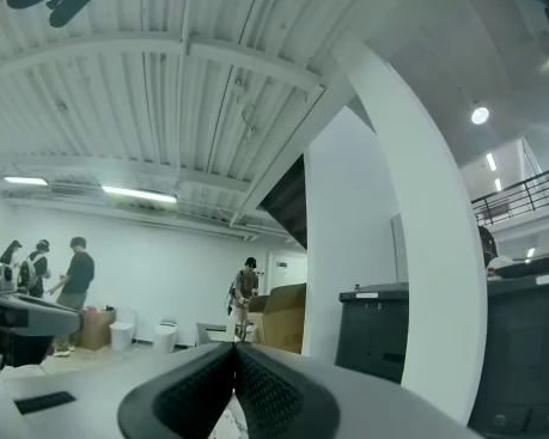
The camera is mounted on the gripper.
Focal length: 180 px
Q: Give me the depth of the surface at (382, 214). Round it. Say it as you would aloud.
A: two hundred centimetres
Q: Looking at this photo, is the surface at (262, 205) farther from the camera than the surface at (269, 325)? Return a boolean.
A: true
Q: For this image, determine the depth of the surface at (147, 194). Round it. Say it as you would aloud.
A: two hundred thirty-two centimetres
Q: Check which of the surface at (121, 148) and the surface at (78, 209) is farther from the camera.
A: the surface at (78, 209)
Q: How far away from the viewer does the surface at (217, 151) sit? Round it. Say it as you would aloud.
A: two hundred twenty centimetres
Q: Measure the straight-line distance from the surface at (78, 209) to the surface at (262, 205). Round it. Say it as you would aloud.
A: three hundred eighty-seven centimetres
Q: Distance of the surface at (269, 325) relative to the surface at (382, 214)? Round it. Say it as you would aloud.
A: one hundred seventy-one centimetres
